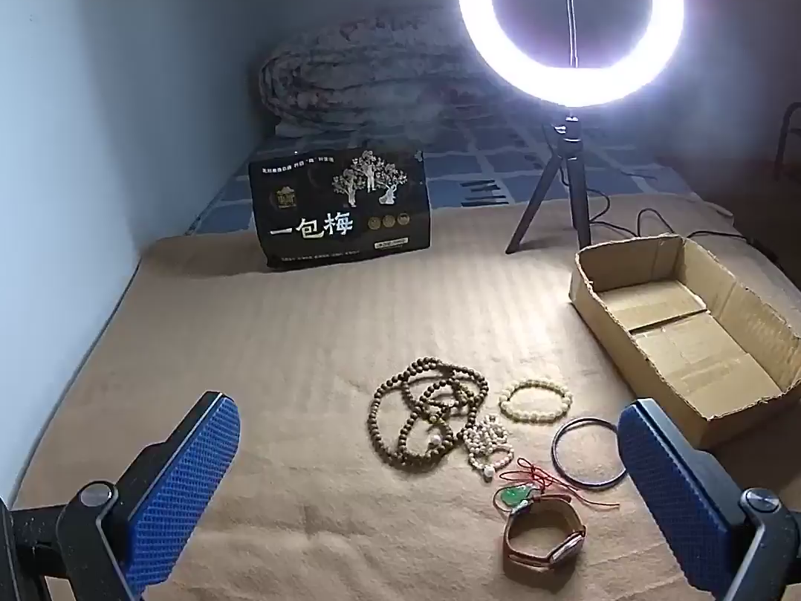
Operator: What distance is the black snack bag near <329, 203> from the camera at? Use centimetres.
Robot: The camera is 59.4 cm from the black snack bag near <329, 203>.
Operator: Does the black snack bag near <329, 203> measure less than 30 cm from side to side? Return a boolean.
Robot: true
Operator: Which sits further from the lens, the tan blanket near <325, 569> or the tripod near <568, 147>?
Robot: The tripod, it's more distant.
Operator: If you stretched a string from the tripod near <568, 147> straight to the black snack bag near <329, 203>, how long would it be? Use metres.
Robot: 0.316 m
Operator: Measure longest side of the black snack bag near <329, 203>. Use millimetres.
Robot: 235 mm.
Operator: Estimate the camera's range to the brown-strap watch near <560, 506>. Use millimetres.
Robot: About 295 mm from the camera.
